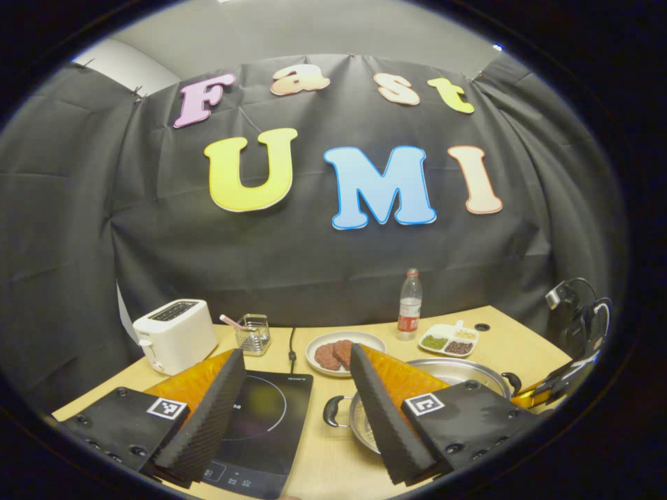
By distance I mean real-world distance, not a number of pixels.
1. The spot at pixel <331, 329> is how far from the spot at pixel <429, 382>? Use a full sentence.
The straight-line distance between the spot at pixel <429, 382> and the spot at pixel <331, 329> is 68.7 cm.
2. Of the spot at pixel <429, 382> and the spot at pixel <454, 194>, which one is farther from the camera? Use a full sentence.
Comparing the spot at pixel <454, 194> with the spot at pixel <429, 382>, the object at greater depth is the spot at pixel <454, 194>.
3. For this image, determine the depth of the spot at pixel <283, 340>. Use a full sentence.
The image puts the spot at pixel <283, 340> at a depth of 64.6 cm.
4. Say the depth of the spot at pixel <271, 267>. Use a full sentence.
The depth at the spot at pixel <271, 267> is 73.2 cm.
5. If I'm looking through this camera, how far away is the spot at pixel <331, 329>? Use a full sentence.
In camera coordinates, the spot at pixel <331, 329> has a depth of 73.1 cm.
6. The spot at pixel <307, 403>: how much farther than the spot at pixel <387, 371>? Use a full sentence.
How much farther the spot at pixel <307, 403> is than the spot at pixel <387, 371> from the camera: 20.6 cm.
